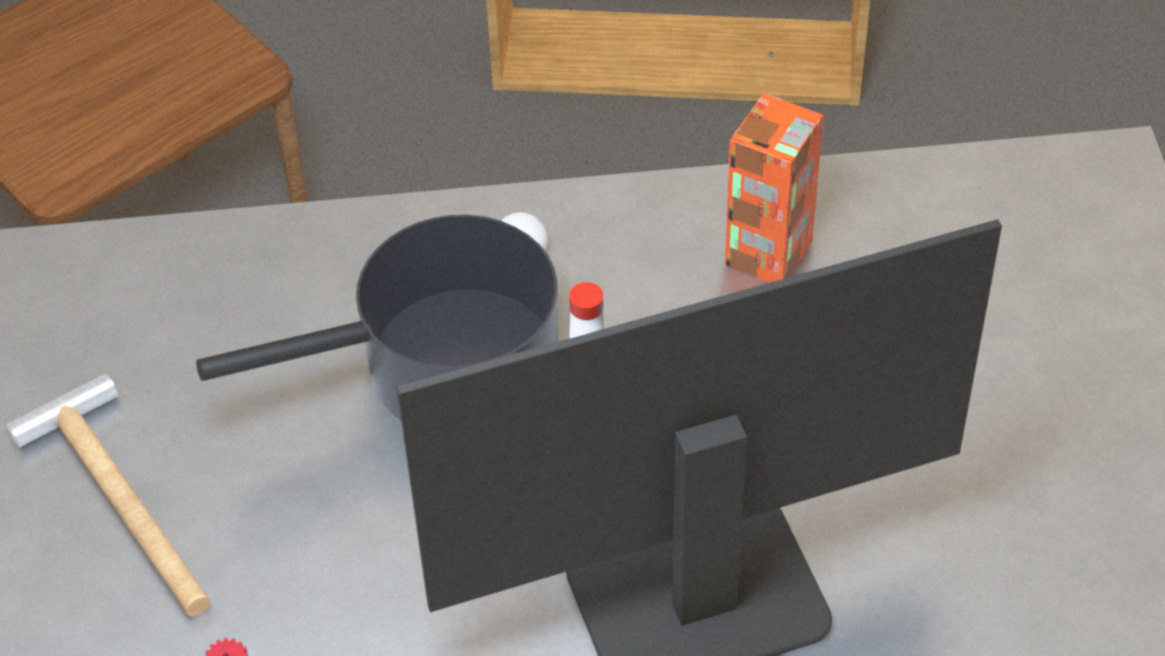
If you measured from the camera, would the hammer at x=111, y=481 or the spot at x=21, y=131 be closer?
the hammer at x=111, y=481
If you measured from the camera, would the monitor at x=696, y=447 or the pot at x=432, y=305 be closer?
the monitor
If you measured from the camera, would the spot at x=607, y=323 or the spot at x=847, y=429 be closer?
the spot at x=847, y=429
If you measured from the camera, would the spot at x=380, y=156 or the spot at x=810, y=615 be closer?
the spot at x=810, y=615
